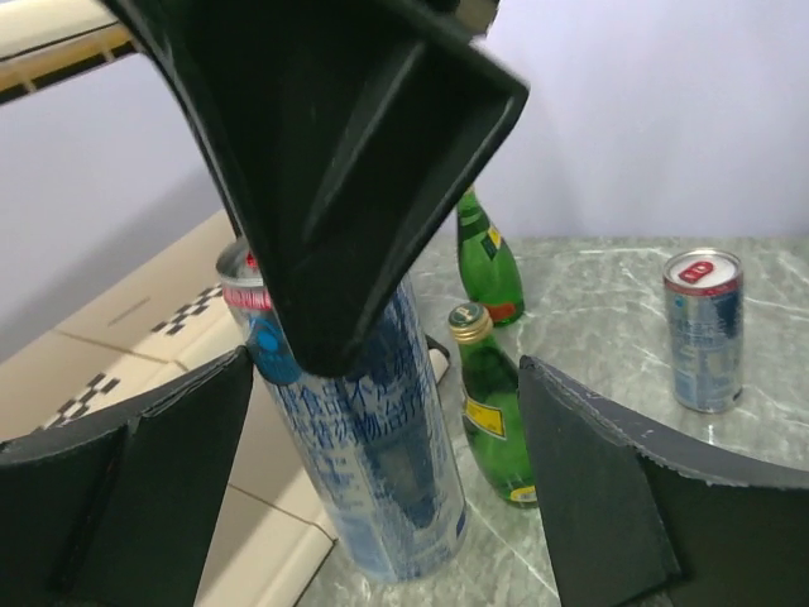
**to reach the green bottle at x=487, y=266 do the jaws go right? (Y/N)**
Y

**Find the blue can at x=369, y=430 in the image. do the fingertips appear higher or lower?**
The fingertips are higher in the image.

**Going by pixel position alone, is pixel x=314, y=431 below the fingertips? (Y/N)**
Y.

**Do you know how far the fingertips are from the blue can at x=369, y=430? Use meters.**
I estimate 0.019 m.

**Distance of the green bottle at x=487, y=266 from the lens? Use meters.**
About 0.561 m from the camera.

